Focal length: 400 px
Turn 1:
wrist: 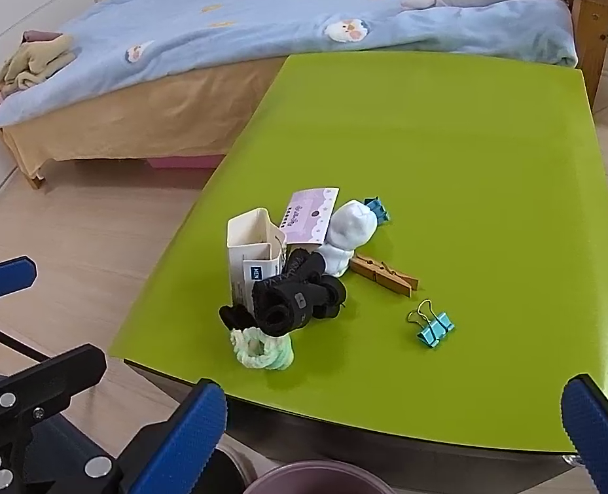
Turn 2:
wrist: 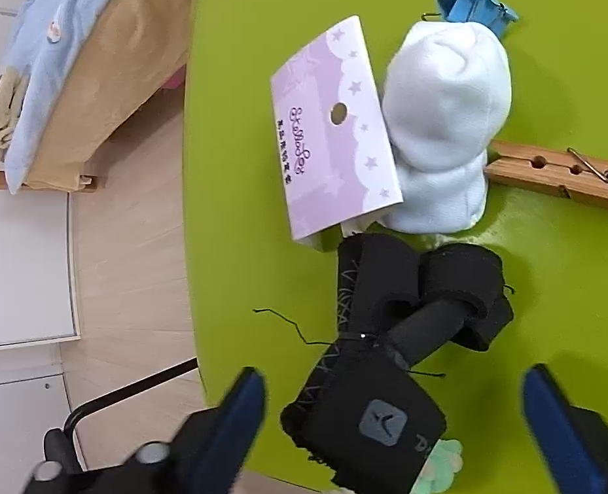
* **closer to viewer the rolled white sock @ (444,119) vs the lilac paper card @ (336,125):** rolled white sock
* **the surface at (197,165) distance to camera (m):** 0.243
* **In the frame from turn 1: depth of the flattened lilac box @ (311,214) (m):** 0.334
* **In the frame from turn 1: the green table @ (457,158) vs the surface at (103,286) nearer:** green table @ (457,158)
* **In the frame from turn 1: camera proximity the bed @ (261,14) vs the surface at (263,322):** surface at (263,322)
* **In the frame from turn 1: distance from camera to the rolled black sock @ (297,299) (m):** 0.263
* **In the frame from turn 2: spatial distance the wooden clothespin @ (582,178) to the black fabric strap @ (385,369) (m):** 0.076
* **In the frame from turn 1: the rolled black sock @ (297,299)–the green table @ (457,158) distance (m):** 0.255
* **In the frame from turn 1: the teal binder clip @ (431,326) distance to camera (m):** 0.277
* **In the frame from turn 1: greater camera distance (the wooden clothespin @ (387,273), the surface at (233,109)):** surface at (233,109)
